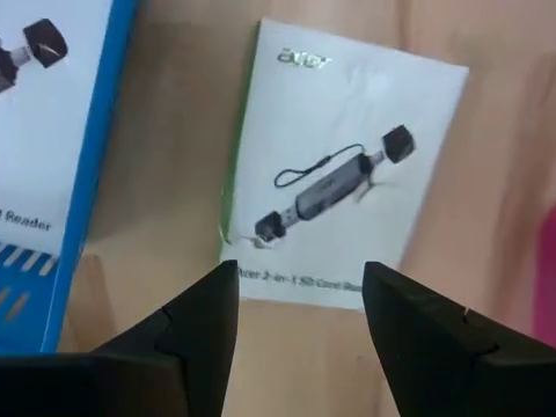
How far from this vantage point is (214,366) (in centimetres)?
7.7

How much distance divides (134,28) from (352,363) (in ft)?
0.65

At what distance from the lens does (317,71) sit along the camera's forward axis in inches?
5.98

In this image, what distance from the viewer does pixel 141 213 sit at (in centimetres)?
17.1

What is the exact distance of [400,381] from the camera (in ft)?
0.27

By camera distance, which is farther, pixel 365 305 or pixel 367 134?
pixel 367 134

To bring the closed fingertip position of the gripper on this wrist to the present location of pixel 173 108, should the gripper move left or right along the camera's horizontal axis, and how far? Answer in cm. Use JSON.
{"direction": "left", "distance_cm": 5.1}

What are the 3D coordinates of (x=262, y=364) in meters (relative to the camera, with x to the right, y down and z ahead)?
(-0.009, 0.087, 0.208)

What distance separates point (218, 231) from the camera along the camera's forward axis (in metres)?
0.18

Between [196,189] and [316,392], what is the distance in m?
0.14

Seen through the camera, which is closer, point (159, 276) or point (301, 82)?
point (301, 82)

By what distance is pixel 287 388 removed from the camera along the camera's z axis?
21.6 cm

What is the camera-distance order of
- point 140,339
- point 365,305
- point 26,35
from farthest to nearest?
point 26,35, point 365,305, point 140,339

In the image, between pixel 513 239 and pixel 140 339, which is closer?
pixel 140 339

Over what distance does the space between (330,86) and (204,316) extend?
115 millimetres

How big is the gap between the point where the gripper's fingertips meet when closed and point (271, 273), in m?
0.07

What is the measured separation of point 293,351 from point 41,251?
0.14 metres

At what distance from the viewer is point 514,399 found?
0.05m

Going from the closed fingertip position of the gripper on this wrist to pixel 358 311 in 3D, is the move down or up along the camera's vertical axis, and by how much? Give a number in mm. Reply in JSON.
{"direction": "down", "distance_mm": 35}

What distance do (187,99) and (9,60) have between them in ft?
0.21

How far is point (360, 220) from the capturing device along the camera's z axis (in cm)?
17.7

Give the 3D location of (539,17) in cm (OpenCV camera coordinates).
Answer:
(10.9, -8.0, 15.9)

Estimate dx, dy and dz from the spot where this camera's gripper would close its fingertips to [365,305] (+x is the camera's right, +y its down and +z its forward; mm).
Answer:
(17, 6, -7)

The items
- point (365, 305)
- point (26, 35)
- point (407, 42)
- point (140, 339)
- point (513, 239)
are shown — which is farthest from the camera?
point (513, 239)

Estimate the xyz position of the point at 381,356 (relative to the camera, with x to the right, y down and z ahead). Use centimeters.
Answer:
(2.6, 3.7, 9.3)

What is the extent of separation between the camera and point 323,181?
167 mm

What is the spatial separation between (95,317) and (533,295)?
0.772 ft
